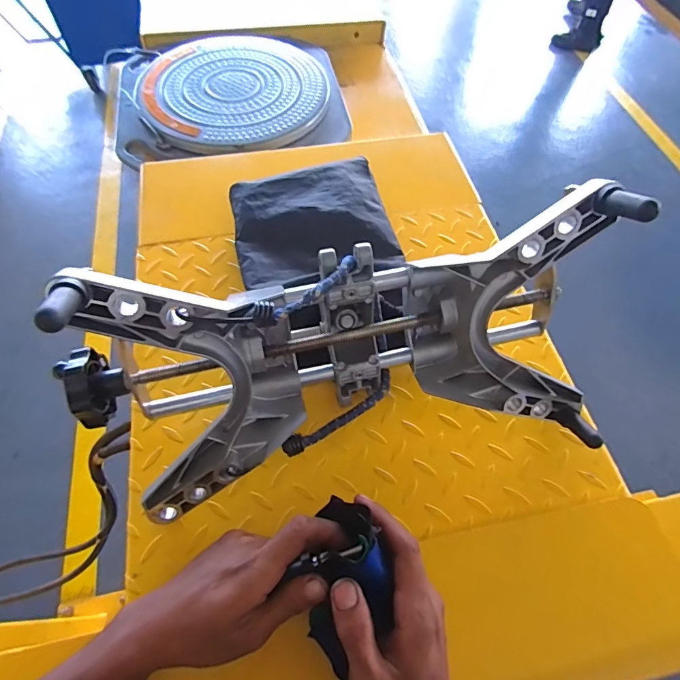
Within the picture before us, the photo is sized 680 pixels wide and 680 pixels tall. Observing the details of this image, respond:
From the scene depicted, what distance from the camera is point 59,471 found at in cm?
161.0

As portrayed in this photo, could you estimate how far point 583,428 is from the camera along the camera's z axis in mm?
436

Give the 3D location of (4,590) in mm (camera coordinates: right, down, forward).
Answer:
(-795, 593, 1045)

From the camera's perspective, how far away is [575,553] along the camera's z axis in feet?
1.388

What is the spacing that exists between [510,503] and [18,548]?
5.696ft

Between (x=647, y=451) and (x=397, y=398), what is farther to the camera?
(x=647, y=451)

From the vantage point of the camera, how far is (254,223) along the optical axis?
22.18 inches

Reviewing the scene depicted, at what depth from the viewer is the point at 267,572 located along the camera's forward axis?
0.312 m

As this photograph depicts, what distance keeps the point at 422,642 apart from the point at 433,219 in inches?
20.57

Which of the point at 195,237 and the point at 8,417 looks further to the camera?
the point at 8,417

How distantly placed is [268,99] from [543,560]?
2.628 feet

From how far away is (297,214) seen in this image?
0.573m

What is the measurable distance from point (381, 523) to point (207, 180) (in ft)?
1.781

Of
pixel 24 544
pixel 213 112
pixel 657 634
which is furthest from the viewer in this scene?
pixel 24 544

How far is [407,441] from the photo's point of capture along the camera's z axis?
470mm

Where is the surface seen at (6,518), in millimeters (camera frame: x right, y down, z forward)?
(-1146, 612, 1515)

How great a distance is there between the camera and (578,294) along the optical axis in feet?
8.056

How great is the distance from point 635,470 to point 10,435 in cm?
233.6

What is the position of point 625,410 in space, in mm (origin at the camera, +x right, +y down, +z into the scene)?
(1238, 306, 1910)

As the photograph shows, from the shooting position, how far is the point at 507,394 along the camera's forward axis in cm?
44.3

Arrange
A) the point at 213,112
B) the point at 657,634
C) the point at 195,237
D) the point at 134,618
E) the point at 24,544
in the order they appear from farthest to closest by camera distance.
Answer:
the point at 24,544 → the point at 213,112 → the point at 195,237 → the point at 657,634 → the point at 134,618

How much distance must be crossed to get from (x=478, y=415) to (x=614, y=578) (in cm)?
18.9
